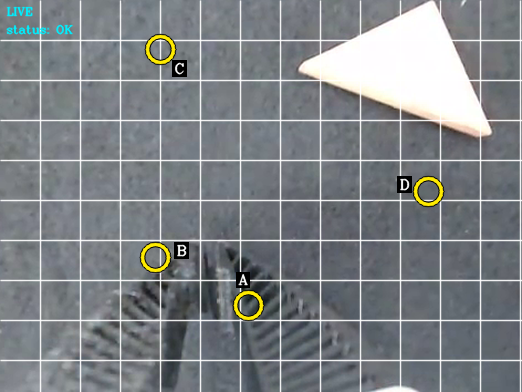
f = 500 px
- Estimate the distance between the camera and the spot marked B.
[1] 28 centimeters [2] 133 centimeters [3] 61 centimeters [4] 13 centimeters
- [4]
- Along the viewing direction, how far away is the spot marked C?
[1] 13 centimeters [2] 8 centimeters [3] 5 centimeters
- [1]
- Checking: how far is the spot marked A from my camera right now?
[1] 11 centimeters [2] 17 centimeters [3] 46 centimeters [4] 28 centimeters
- [1]
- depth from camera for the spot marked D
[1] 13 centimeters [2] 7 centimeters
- [1]
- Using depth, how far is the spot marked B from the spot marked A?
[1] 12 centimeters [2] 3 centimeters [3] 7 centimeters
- [2]
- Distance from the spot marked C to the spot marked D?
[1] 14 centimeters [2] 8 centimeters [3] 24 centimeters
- [2]
